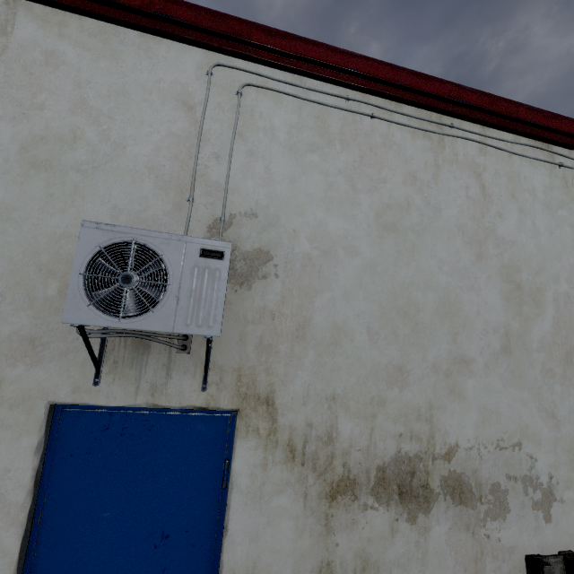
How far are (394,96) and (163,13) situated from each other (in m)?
1.86

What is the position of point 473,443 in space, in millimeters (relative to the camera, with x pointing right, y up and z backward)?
(1488, -1251, -2295)

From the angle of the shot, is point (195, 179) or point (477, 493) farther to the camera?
point (477, 493)

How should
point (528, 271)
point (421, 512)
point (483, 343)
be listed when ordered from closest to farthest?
1. point (421, 512)
2. point (483, 343)
3. point (528, 271)

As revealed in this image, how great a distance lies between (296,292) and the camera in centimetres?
212

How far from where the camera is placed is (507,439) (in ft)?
7.75

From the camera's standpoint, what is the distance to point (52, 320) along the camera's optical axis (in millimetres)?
1782

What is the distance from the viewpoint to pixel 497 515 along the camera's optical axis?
7.45ft

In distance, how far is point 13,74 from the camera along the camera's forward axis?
1884 millimetres

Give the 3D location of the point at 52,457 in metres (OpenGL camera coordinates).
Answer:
(-1.44, -1.05, -1.77)

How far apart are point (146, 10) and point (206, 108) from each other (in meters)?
0.75

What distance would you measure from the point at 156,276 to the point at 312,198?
1.28 metres

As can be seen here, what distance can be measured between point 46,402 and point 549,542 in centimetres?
390

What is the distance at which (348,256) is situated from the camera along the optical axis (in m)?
2.24

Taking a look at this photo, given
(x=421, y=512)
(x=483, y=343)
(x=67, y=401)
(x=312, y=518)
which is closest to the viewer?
(x=67, y=401)

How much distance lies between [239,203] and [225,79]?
0.97m

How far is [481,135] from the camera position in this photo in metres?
2.64

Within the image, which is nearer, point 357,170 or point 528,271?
point 357,170

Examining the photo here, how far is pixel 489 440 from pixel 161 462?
2503 millimetres

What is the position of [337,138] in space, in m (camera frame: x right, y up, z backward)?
(0.41, 1.21, -2.33)

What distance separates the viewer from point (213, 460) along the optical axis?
6.41 feet

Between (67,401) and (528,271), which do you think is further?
(528,271)

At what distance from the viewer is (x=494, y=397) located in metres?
2.38
